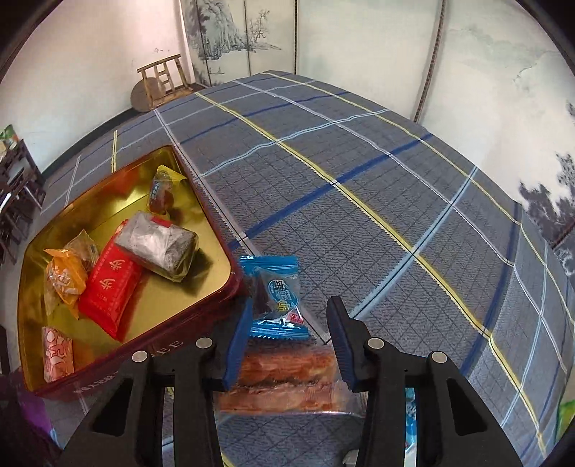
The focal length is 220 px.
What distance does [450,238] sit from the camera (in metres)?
0.182

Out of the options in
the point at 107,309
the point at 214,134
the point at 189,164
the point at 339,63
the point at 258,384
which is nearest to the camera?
the point at 258,384

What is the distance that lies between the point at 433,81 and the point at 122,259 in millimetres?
653

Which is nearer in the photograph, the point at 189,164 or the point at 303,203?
the point at 303,203

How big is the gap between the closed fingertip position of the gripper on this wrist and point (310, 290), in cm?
3.1

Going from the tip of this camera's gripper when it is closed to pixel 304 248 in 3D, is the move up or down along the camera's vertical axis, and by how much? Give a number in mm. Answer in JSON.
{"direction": "up", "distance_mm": 32}

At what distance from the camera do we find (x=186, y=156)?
25.1 cm

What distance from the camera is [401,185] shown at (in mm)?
222

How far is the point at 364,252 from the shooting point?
0.566 ft

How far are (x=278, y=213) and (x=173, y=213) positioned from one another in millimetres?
104

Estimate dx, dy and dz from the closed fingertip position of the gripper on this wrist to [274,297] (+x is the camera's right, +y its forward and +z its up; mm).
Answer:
(-9, 4, 3)

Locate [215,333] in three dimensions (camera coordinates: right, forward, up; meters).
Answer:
(-0.031, 0.085, -0.038)

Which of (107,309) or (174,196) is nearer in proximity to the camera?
(107,309)

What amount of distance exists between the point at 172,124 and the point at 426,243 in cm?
42.3

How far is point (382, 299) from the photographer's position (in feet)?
0.494

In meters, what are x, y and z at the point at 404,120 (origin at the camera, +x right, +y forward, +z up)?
(0.220, 0.329, 0.232)

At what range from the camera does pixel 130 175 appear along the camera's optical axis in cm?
17.9

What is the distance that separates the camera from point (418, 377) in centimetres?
5.4

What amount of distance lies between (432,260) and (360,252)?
2.81 inches

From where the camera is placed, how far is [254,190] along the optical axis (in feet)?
0.693

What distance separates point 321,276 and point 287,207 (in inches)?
2.85

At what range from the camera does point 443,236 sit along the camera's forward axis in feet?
0.600

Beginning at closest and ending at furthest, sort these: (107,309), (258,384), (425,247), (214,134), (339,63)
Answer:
(258,384) → (107,309) → (425,247) → (214,134) → (339,63)

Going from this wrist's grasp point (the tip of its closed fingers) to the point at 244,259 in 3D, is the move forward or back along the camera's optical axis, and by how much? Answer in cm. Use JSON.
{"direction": "forward", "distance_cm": 2.0}

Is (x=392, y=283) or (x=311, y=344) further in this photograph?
(x=392, y=283)

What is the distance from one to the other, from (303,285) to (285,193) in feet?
0.311

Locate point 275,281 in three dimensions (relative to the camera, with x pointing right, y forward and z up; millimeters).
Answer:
(-8, 140, -24)
